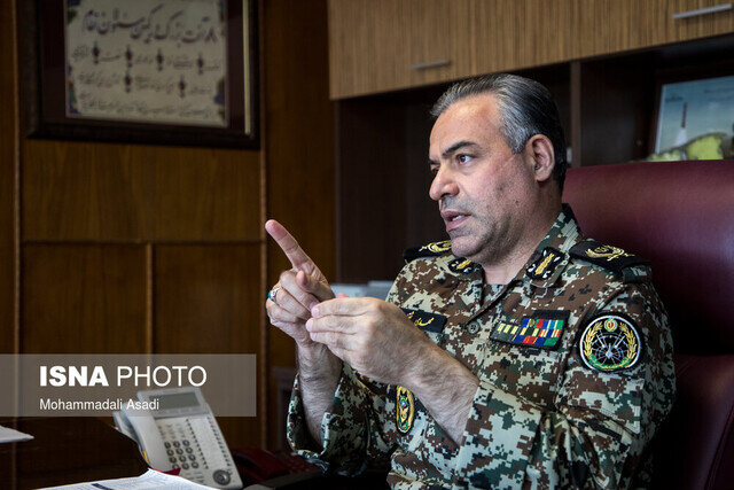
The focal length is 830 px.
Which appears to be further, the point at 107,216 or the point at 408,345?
the point at 107,216

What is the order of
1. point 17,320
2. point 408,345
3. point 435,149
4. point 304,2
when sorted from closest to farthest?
point 408,345 < point 435,149 < point 17,320 < point 304,2

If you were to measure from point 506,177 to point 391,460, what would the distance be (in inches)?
22.9

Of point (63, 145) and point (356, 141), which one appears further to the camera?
point (356, 141)

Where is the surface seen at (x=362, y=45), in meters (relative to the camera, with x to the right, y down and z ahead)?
(-0.02, -0.82, 3.39)

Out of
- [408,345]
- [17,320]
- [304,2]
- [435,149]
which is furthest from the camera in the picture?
[304,2]

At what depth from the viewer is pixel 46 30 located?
2.98 meters

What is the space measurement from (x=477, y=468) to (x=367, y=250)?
2499 millimetres

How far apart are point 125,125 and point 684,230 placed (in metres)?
2.28

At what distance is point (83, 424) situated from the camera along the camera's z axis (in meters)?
1.92

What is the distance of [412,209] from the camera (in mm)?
3785

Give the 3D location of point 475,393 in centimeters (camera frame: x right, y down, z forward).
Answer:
(16, 22, 124)

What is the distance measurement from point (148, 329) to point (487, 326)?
1985mm

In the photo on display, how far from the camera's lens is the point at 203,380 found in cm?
335

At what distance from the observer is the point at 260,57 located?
347 cm

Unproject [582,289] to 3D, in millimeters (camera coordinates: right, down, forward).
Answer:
(365, 76, 1402)

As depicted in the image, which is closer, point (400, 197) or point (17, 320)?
point (17, 320)

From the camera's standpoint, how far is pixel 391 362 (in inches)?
48.7

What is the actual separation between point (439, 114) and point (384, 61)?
5.47ft

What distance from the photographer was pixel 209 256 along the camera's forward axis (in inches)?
132

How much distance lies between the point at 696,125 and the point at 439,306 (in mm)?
1460

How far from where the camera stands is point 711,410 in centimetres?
134

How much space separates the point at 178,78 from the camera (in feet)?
10.7
